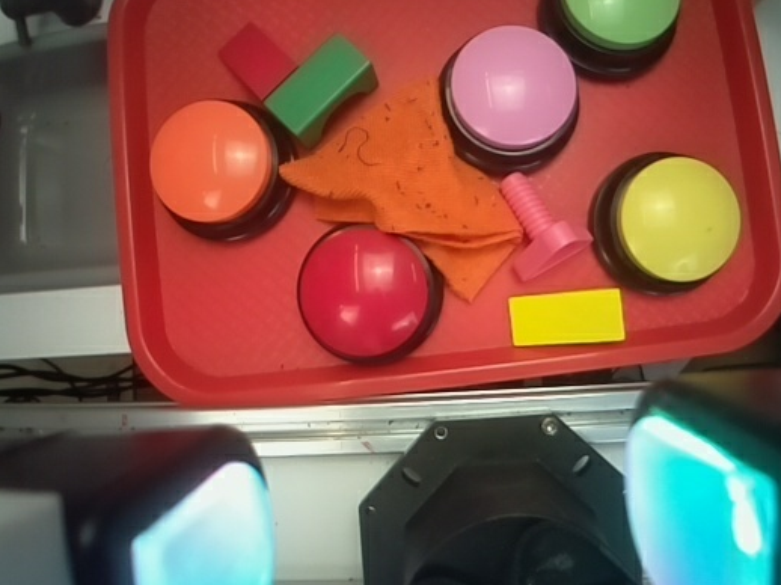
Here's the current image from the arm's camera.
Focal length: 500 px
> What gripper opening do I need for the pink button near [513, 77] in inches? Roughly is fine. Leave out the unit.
3
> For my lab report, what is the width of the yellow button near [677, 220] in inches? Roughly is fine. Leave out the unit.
3
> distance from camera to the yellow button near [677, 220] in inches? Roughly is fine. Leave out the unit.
11
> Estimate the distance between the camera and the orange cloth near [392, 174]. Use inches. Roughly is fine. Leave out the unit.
11
